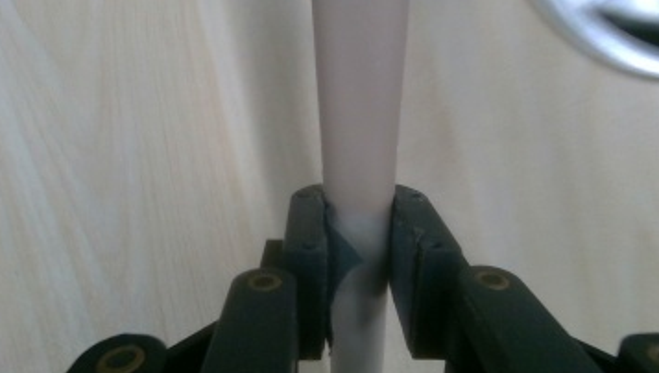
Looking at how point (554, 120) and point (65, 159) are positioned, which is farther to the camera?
point (554, 120)

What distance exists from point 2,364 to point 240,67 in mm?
131

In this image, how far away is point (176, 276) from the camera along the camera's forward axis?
0.456 ft

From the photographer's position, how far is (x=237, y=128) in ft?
0.473

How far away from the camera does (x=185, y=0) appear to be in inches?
5.69

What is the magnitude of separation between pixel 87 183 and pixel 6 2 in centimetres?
7.0

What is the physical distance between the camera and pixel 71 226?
13.6 centimetres

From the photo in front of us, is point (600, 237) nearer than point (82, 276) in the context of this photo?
No

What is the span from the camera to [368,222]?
0.086 meters

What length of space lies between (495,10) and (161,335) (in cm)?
17.3

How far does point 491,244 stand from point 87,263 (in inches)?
5.75

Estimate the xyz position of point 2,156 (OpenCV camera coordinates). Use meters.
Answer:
(-0.113, -0.011, 0.135)

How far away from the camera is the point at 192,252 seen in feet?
0.460

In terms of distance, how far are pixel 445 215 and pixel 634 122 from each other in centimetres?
8.6

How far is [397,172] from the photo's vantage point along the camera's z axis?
5.90 inches

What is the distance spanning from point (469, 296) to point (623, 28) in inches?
5.99

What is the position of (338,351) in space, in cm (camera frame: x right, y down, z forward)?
(0.2, 4.0, 9.7)

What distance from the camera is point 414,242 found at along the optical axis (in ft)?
0.244

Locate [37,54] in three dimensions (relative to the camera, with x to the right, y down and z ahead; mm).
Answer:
(-103, -46, 138)

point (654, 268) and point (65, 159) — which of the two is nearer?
point (65, 159)

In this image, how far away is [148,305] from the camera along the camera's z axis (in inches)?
5.42
